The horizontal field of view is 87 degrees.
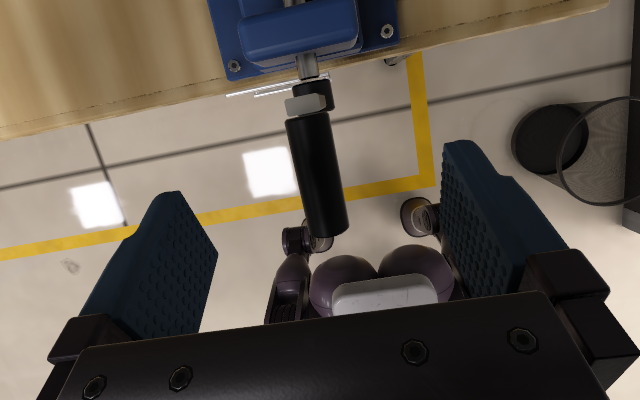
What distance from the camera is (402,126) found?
1079 mm

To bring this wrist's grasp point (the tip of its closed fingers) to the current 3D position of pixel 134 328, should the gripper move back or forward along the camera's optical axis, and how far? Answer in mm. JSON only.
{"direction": "back", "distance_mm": 42}

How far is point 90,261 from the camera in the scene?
50.92 inches

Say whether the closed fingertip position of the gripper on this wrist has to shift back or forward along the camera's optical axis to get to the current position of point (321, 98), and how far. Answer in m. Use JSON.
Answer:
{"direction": "forward", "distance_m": 0.042}

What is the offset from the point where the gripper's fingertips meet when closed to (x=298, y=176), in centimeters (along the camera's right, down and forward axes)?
(-0.9, -1.3, 3.2)

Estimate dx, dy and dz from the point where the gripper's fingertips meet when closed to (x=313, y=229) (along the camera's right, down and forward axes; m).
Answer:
(-0.002, 0.013, 0.037)

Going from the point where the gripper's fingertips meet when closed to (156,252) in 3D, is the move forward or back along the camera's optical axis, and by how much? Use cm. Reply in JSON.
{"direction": "back", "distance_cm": 2.7}

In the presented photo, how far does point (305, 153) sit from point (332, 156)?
1.3cm

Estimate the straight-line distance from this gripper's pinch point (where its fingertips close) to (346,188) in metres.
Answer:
1.023

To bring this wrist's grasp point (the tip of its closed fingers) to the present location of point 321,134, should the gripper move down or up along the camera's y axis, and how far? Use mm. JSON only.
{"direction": "up", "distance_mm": 32}

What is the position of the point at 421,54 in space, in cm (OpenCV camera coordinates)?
(30.6, -43.9, 101.5)

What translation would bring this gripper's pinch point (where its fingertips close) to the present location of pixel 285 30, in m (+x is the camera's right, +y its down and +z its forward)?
(-0.018, -0.099, 0.061)

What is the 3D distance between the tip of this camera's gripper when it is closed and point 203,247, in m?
0.048

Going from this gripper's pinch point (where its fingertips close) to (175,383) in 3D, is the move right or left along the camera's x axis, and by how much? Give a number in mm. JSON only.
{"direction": "left", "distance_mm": 25}

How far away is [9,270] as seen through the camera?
1327 millimetres

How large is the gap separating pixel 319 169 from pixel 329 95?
0.079 m

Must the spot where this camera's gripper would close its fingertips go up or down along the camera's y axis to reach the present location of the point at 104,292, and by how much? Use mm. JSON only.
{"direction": "down", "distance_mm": 23}

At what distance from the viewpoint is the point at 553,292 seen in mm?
67

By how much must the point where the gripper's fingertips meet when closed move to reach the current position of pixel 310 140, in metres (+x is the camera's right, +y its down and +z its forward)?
(-0.003, -0.029, 0.022)

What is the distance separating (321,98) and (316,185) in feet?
0.155
